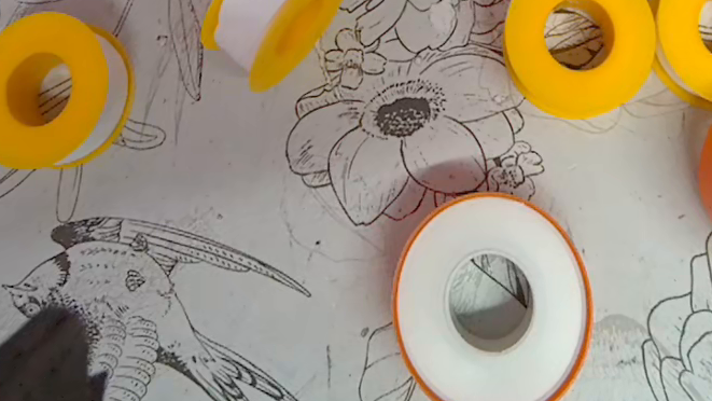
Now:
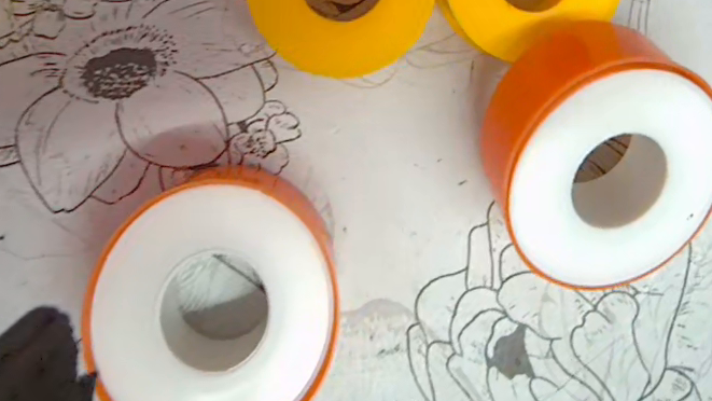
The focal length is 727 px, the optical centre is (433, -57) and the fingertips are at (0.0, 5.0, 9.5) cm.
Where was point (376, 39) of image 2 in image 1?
[608, 86]
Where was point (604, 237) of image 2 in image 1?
out of view
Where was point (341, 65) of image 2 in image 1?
[581, 107]
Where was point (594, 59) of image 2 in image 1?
out of view
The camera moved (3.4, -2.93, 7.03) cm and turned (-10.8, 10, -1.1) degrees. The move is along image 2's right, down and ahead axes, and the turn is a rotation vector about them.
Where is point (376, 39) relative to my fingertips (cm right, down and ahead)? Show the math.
Match in image 1: (608, 86)
Lens distortion: small
Without the rotation = (608, 86) rotated by (10.8, -10, 1.1) degrees = (474, -53)
Disparity in x = 474 − 376 = 98 px
Pixels from centre = 474 − 433 = 41 px
Depth = (focal length × move right − pixels from centre × move ahead) / disparity = (727 × 3.4 − 41 × 7.03) / 98 = (2471.8 − 288.23) / 98 = 2183.57 / 98 = 22.3 cm
Right of the camera ≈ -1.7 cm
Down from the camera ≈ 2.7 cm
Offset = (right, down, depth) − fingertips = (-1.7, 2.7, 22.3) − (0.0, 5.0, 9.5) = (-1.7, -2.3, 12.8) cm
Would the fingertips close on that exact spot? no
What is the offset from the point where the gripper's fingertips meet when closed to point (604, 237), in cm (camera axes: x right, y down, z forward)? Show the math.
Match in image 1: out of view, so can't triangulate
Estimated depth ≈ 21.6 cm
Right of the camera ≈ 5.1 cm
Down from the camera ≈ 8.2 cm
Offset = (right, down, depth) − fingertips = (5.1, 8.2, 21.6) − (0.0, 5.0, 9.5) = (5.1, 3.2, 12.1) cm
Would the fingertips close on that exact spot? no
